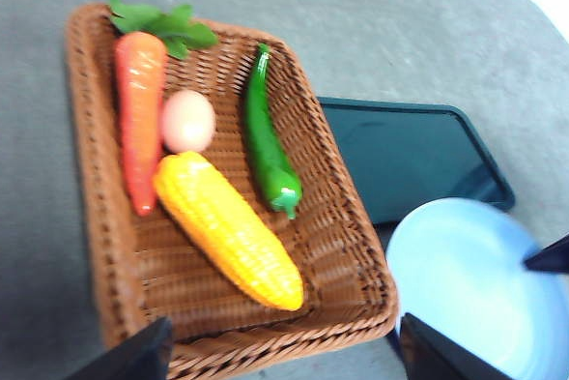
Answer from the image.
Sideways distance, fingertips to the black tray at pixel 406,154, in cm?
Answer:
Taken left-right from the claw, the black tray at pixel 406,154 is located 13.8 centimeters to the right.
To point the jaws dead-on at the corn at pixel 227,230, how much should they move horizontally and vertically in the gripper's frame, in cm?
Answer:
To center the corn at pixel 227,230 on the tool axis, the gripper moves 4.1 centimeters to the left and 3.8 centimeters down.
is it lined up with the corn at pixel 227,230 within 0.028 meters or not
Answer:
no
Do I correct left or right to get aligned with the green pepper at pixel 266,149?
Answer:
The side of the gripper that the green pepper at pixel 266,149 is on is the left.
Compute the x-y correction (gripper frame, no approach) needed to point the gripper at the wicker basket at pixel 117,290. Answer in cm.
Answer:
In gripper coordinates, pointing the fingers straight at the wicker basket at pixel 117,290 calls for a shift of 9.3 centimeters to the left and 4.7 centimeters down.
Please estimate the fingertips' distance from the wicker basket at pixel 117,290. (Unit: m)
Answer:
The wicker basket at pixel 117,290 lies roughly 0.147 meters from the fingertips.
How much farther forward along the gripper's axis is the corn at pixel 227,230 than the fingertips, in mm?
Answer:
Ignoring sideways offset, the corn at pixel 227,230 is ahead of the fingertips along the gripper's axis by 170 millimeters.
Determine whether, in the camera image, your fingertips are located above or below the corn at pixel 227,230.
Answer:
The fingertips appear below the corn at pixel 227,230 in the camera image.
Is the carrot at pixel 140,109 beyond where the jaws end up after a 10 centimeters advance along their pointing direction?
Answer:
yes
